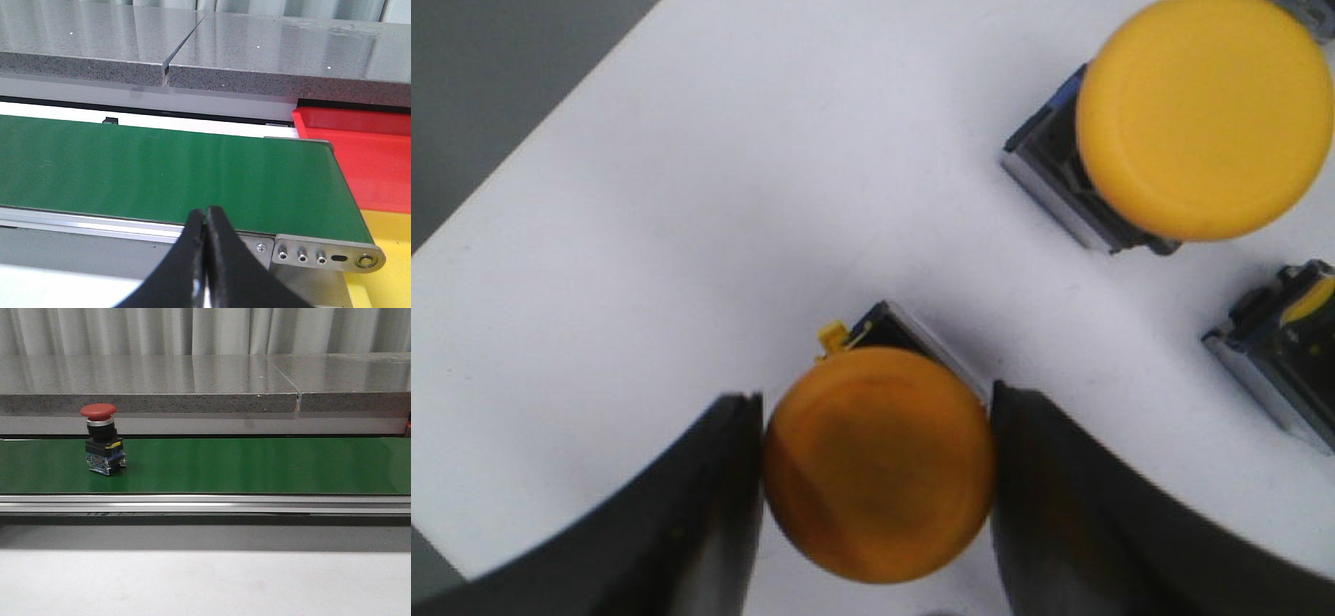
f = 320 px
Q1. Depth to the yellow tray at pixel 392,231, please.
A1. roughly 32.7 centimeters

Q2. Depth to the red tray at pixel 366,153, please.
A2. roughly 47.9 centimeters

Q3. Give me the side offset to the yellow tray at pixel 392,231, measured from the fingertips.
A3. right 18.9 centimeters

